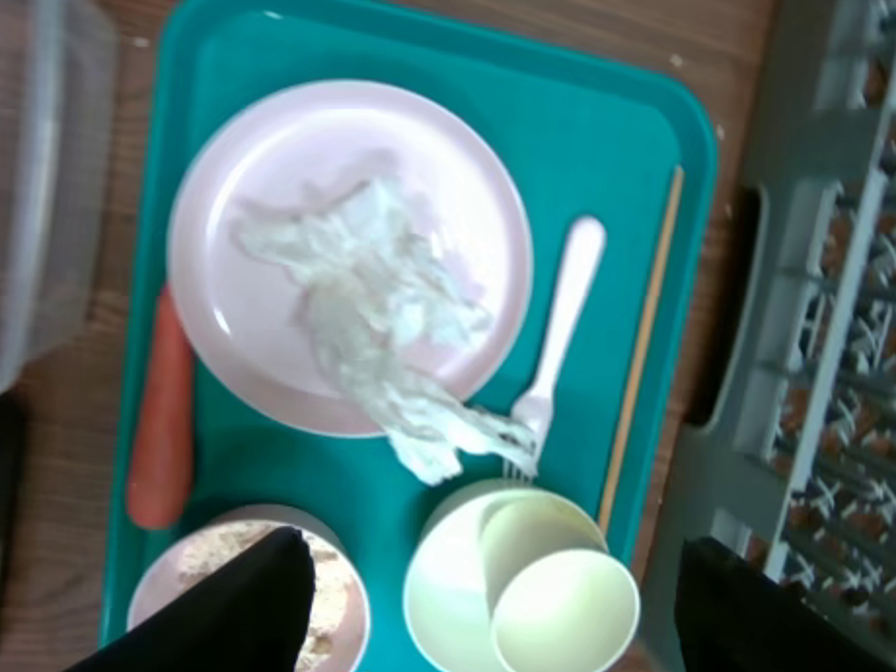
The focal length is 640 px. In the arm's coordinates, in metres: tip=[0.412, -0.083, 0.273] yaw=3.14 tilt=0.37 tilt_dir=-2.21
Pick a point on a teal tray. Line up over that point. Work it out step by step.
Teal tray: pixel (593, 123)
Going straight down, the gripper lands at: (387, 321)
Error right in the picture ~ 0.119 m
Error up in the picture ~ 0.112 m
Picture right, in the arm's axes = (cos(yaw), sin(yaw)) = (cos(3.14), sin(3.14)) = (-1.000, 0.002)
Picture up, in the arm's axes = (-sin(yaw), cos(yaw)) = (-0.002, -1.000)
Move = error right * picture right + error up * picture up = 0.119 * (-1.000, 0.002) + 0.112 * (-0.002, -1.000) = (-0.119, -0.112) m
New position = tip + move = (0.412, -0.083) + (-0.119, -0.112) = (0.293, -0.195) m
Length of the move = sqrt((-0.119)**2 + (-0.112)**2) = 0.163 m
Lined up already (within 0.02 m)? 0.163 >= 0.02, so no
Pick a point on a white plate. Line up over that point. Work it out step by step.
White plate: pixel (332, 133)
Going straight down, the gripper lands at: (387, 321)
Error right in the picture ~ -0.027 m
Error up in the picture ~ 0.099 m
Picture right, in the arm's axes = (cos(yaw), sin(yaw)) = (cos(3.14), sin(3.14)) = (-1.000, 0.002)
Picture up, in the arm's axes = (-sin(yaw), cos(yaw)) = (-0.002, -1.000)
Move = error right * picture right + error up * picture up = -0.027 * (-1.000, 0.002) + 0.099 * (-0.002, -1.000) = (0.027, -0.099) m
New position = tip + move = (0.412, -0.083) + (0.027, -0.099) = (0.439, -0.182) m
Length of the move = sqrt(0.027**2 + (-0.099)**2) = 0.103 m
Lined up already (within 0.02 m)? 0.103 >= 0.02, so no
